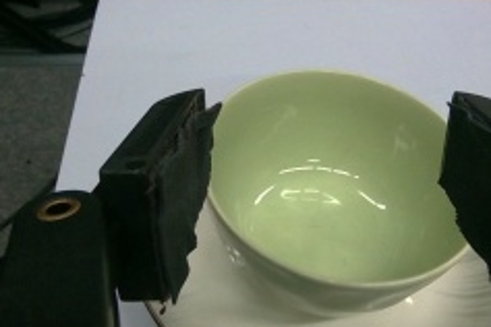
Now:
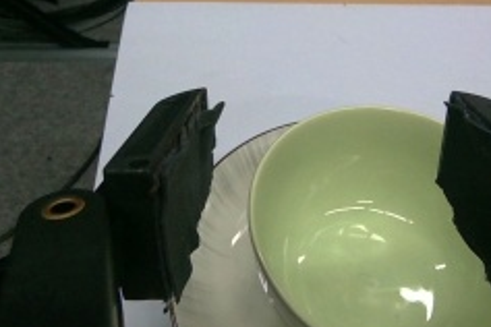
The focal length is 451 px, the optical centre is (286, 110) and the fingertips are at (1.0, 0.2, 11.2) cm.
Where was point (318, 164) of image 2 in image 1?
[273, 124]
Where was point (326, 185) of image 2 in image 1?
[281, 145]
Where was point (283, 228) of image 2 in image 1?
[239, 188]
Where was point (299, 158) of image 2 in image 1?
[252, 116]
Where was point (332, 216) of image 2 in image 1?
[289, 177]
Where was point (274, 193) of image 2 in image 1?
[227, 154]
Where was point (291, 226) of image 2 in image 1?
[246, 186]
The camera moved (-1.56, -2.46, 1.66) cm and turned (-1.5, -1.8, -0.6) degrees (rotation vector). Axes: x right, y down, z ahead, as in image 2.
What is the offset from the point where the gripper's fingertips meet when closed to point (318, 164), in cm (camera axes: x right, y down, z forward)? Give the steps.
Same point in image 1: (273, 124)
Lens distortion: small
Without the rotation = (273, 124) rotated by (1.5, 1.8, 0.6) degrees = (287, 112)
Disparity in y = 112 - 164 = -52 px
Pixels from centre = 112 - 110 = 2 px
Depth = (focal length · move down - pixels from centre · move ahead) / disparity = (451 · (-2.46) - 2 · 1.66) / (-52) = (-1109.46 - 3.32) / (-52) = -1112.78 / (-52) = 21.4 cm
Right of the camera = (x - centre x) · depth / focal length = (318 - 286) · 21.4 / 451 = 1.5 cm
Down from the camera = (y - centre y) · depth / focal length = (164 - 110) · 21.4 / 451 = 2.6 cm
From the fingertips = (right, down, depth) - fingertips = (1.5, 2.6, 21.4) - (1.0, 0.2, 11.2) = (0.5, 2.4, 10.2) cm
Between the fingers? no
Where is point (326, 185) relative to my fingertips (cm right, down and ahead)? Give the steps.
Same point in image 1: (281, 145)
Lens distortion: small
Without the rotation = (281, 145) rotated by (1.5, 1.8, 0.6) degrees = (295, 133)
Disparity in y = 133 - 185 = -52 px
Pixels from centre = 133 - 110 = 23 px
Depth = (focal length · move down - pixels from centre · move ahead) / disparity = (451 · (-2.46) - 23 · 1.66) / (-52) = (-1109.46 - 38.18) / (-52) = -1147.64 / (-52) = 22.1 cm
Right of the camera = (x - centre x) · depth / focal length = (326 - 286) · 22.1 / 451 = 2.0 cm
Down from the camera = (y - centre y) · depth / focal length = (185 - 110) · 22.1 / 451 = 3.7 cm
From the fingertips = (right, down, depth) - fingertips = (2.0, 3.7, 22.1) - (1.0, 0.2, 11.2) = (1.0, 3.5, 10.9) cm
Between the fingers? no
